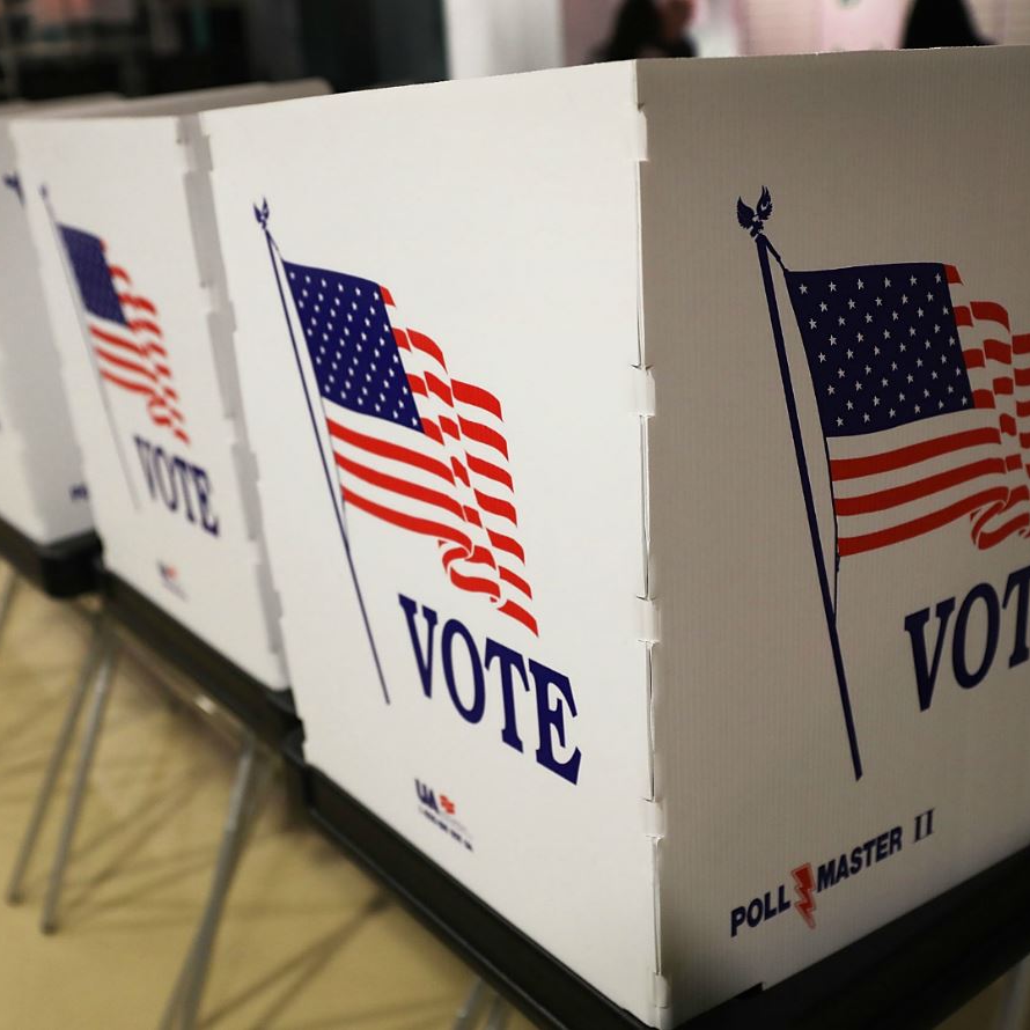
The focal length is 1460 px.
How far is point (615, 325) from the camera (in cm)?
67.9
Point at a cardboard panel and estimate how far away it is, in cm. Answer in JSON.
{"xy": [896, 470], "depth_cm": 79.0}
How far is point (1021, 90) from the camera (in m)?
0.78
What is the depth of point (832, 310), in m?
0.74
